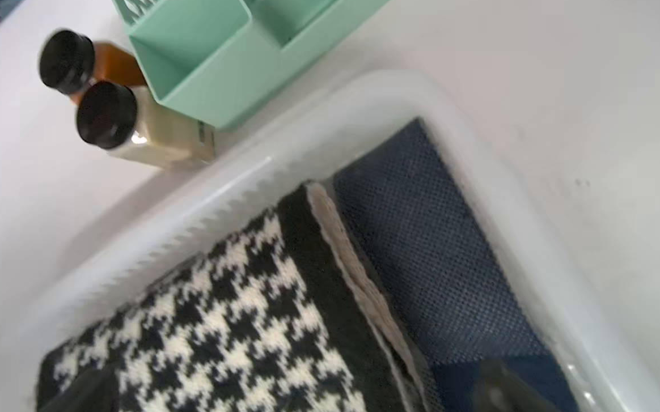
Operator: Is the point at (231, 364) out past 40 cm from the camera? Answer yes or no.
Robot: No
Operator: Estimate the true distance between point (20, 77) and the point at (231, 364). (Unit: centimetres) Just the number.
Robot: 42.6
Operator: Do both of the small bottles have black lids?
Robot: Yes, both lids are black.
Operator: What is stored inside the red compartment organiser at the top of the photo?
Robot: The organiser is green, not red.
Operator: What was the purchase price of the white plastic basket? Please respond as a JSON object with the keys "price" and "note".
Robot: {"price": null, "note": "The price cannot be determined from the photo."}
